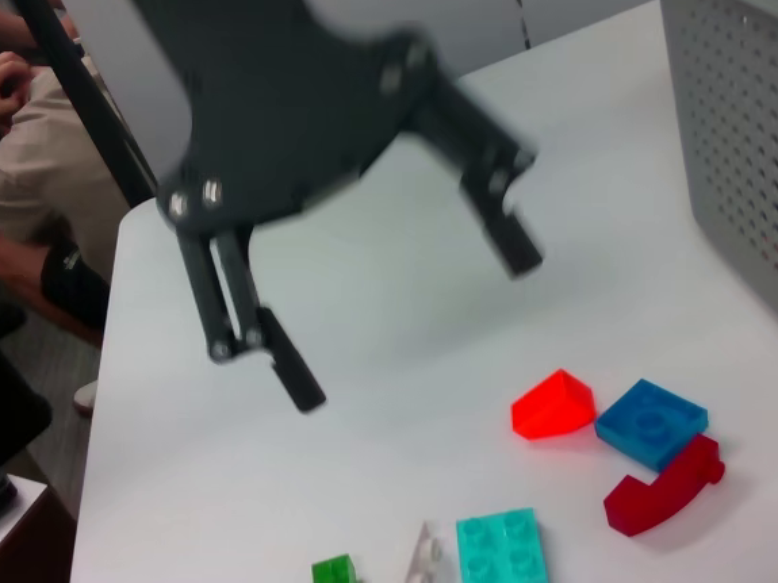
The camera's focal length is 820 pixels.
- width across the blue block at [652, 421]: 33 millimetres.
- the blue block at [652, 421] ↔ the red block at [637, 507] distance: 44 millimetres.
